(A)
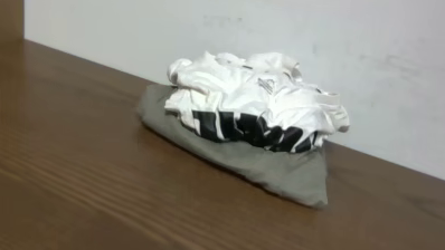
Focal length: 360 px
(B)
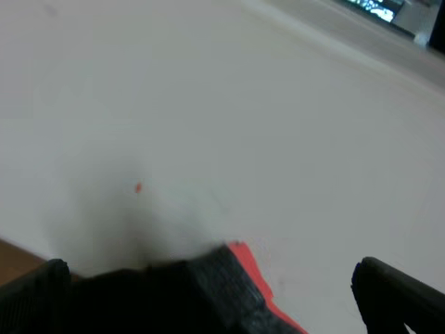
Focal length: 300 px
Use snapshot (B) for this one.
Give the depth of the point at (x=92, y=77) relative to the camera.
25.1 cm.
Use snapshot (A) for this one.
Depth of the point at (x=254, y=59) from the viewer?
53.3 cm.
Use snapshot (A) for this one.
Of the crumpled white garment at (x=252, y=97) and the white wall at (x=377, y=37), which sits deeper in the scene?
The white wall.
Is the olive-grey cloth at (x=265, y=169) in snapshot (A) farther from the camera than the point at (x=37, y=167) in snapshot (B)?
Yes.
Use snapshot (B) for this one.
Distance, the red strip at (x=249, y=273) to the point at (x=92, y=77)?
24.2 cm.
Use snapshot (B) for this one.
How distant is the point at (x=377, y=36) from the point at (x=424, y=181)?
12.3 cm.
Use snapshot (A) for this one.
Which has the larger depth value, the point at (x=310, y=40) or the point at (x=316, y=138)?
The point at (x=310, y=40).
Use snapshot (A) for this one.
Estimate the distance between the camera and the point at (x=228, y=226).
37.0 cm.
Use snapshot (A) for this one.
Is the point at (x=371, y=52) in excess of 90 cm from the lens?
No.
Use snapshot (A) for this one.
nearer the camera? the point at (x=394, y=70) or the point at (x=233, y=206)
The point at (x=233, y=206).
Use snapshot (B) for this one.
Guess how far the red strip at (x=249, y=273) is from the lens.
31.6 cm.
